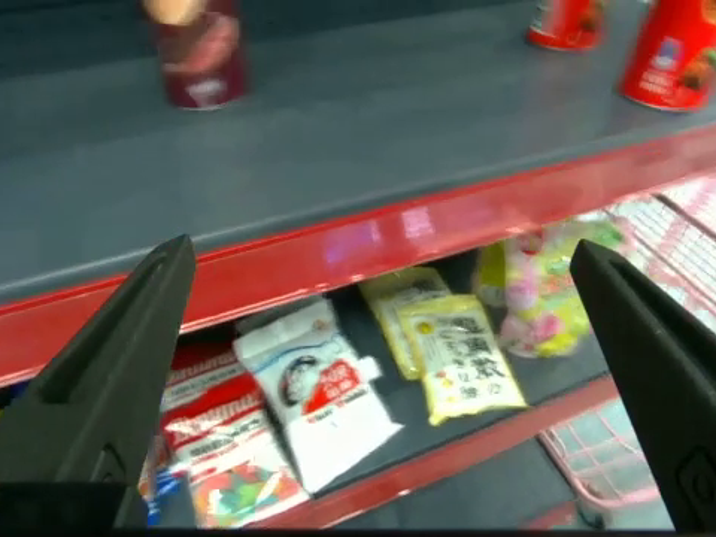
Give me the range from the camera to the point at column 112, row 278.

251 mm

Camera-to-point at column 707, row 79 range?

357 mm

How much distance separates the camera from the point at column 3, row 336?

239 mm

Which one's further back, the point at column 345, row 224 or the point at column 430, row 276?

the point at column 430, row 276

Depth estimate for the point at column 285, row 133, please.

353 mm

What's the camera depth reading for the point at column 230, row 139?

347 mm

